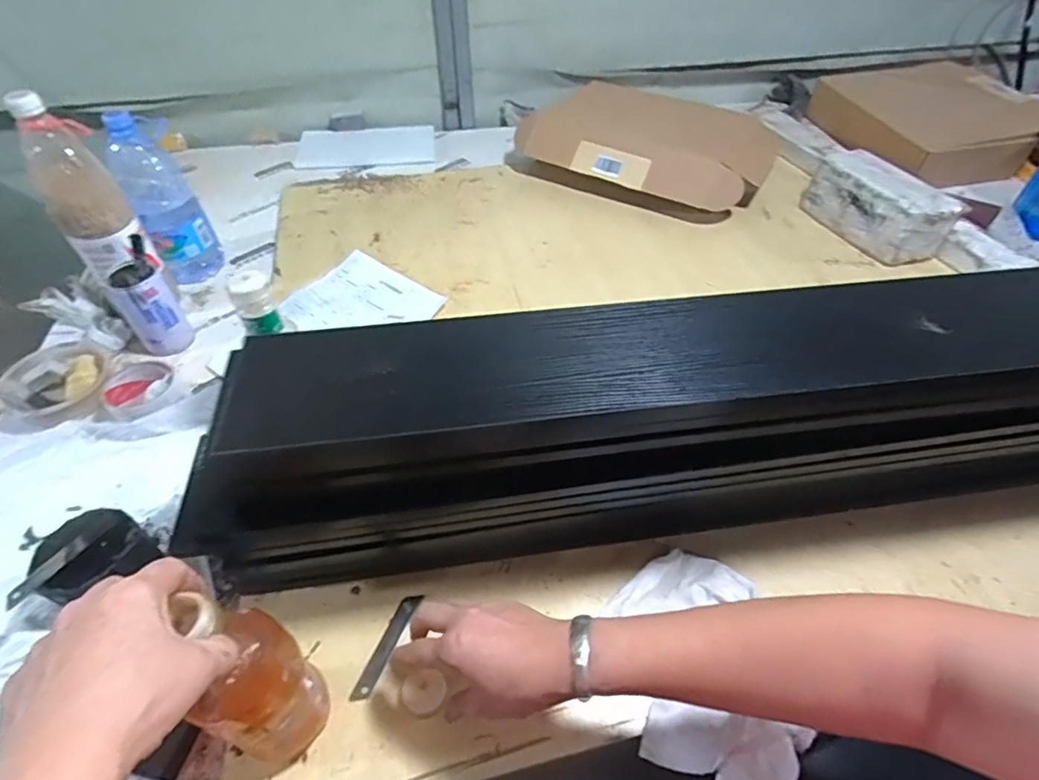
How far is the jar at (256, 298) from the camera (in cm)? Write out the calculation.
Edge pixels: (238, 270), (273, 334)
Physical size ≈ 7.4 cm
Size in the image = √((273 - 238)² + (334 - 270)²) = 73 px
Focal length ≈ 560 px
Distance from the camera = focal length × physical size / size in the image = 560 × 7.4 / 73 = 56.8 cm
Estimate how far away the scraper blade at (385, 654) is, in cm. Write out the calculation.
Edge pixels: (414, 595), (356, 701)
Physical size ≈ 11.1 cm
Size in the image = √((414 - 356)² + (701 - 595)²) = 121 px
Distance from the camera = focal length × physical size / size in the image = 560 × 11.1 / 121 = 51.4 cm
